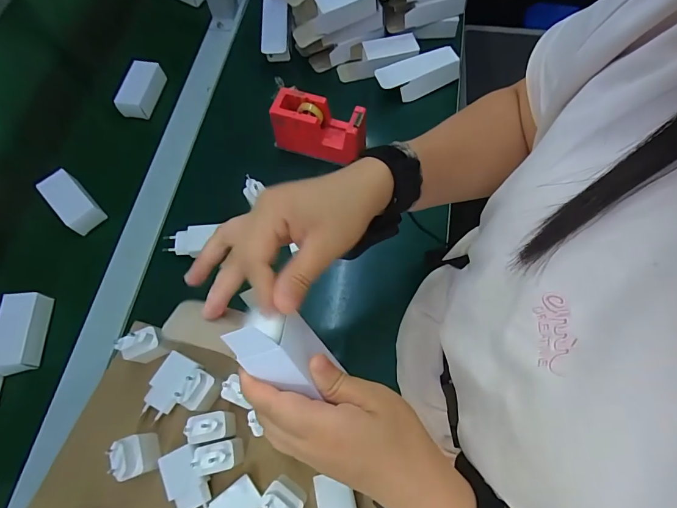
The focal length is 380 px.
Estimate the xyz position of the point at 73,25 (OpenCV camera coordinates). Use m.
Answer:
(-0.521, -0.451, 0.790)

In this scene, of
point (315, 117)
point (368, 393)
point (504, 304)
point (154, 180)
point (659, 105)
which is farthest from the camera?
point (154, 180)

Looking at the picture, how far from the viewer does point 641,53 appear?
0.168 m

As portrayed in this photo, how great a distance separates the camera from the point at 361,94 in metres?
0.647

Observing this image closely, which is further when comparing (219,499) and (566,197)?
(219,499)

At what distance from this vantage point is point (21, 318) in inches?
19.29

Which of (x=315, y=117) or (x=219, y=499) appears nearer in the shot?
(x=219, y=499)

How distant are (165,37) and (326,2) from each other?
39.9 cm

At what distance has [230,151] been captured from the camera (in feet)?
2.136

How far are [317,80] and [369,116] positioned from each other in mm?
123

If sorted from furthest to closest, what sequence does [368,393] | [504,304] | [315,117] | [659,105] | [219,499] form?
[315,117], [219,499], [368,393], [504,304], [659,105]

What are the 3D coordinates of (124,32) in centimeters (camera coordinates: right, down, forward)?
(-42.8, -44.6, 80.0)

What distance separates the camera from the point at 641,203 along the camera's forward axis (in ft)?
0.507

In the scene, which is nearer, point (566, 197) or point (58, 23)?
point (566, 197)

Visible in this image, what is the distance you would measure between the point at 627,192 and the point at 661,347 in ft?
0.217

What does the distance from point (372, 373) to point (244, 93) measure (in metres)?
0.498

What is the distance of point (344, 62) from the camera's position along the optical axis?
653 mm

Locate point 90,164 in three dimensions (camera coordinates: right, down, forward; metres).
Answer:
(-0.426, -0.153, 0.682)

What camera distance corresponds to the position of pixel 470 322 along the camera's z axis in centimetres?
24.7

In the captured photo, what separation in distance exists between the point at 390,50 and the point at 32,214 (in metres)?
0.668

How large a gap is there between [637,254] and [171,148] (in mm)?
721

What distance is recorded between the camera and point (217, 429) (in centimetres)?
39.9

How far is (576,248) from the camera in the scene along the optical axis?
17.6 cm
